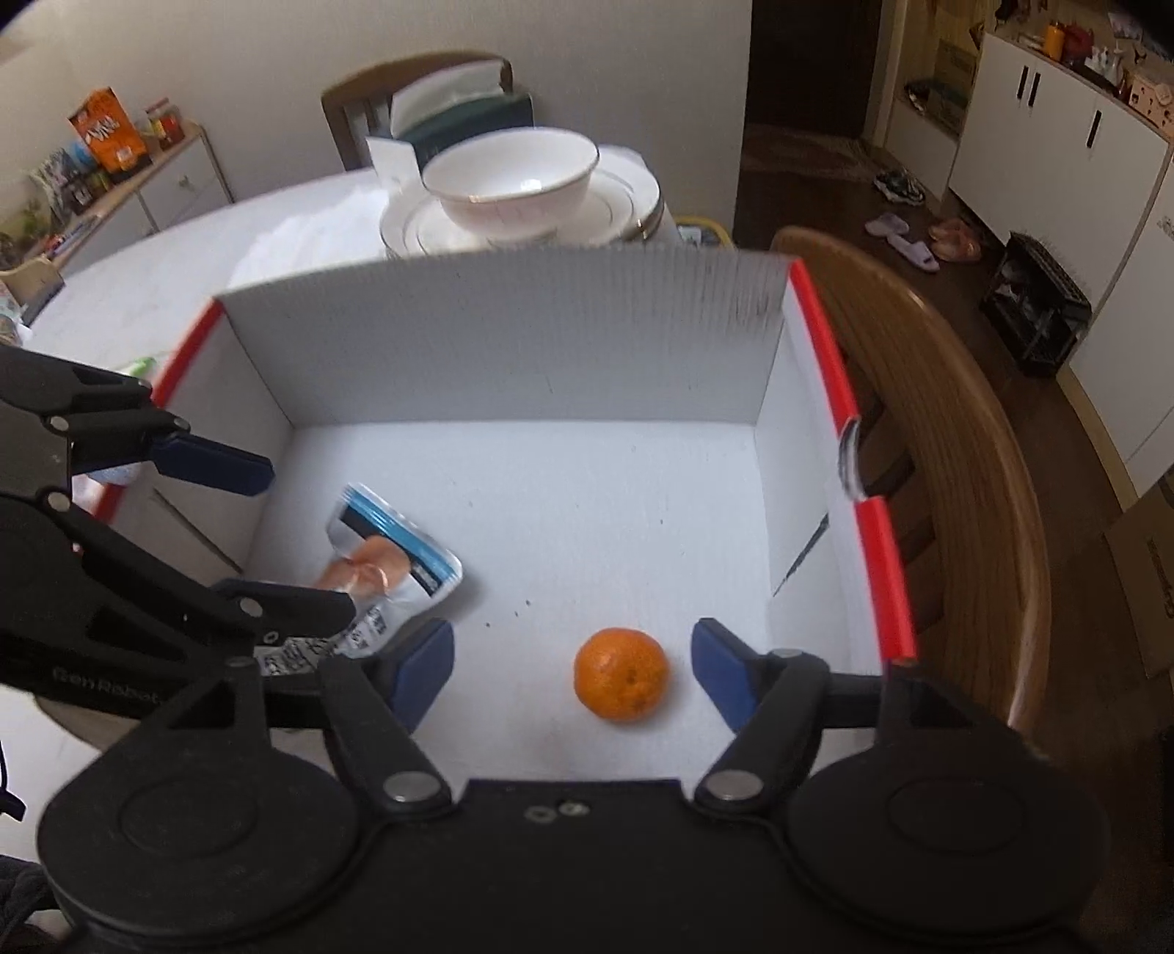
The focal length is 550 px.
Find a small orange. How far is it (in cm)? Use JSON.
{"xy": [621, 674], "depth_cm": 19.3}
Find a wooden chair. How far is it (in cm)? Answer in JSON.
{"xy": [952, 453], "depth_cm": 27.3}
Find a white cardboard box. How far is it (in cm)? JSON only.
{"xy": [513, 344], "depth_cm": 25.1}
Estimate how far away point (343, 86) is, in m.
0.85
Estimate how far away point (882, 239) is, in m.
1.68
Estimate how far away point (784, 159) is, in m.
2.05
